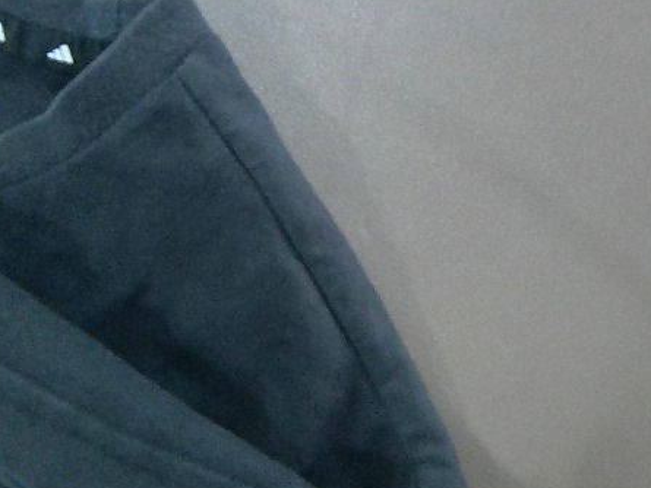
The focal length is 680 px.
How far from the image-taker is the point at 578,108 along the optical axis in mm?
167

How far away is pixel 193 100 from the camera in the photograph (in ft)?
0.55

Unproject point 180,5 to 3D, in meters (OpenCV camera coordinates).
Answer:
(-0.037, -0.061, 0.171)

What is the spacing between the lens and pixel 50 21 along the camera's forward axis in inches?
7.08

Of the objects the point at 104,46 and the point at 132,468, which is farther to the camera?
the point at 104,46

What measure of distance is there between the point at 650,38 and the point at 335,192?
90 mm

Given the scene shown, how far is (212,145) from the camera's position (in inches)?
6.58

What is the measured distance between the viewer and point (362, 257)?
6.72 inches

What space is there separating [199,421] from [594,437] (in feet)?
0.30

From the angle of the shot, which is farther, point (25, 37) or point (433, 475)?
point (25, 37)

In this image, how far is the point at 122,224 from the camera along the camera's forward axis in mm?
172

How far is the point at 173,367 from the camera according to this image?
16.8 centimetres

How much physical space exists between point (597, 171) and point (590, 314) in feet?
0.12

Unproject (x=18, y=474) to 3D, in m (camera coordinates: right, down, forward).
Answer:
(-0.068, 0.051, 0.157)

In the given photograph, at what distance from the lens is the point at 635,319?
159 millimetres

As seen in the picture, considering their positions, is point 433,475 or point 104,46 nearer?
point 433,475

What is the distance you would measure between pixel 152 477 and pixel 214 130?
81mm

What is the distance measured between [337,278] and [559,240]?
0.182 ft

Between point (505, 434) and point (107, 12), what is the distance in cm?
14.7

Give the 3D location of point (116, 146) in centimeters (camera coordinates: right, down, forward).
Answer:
(-5.2, -2.5, 17.2)

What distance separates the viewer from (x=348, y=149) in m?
0.17
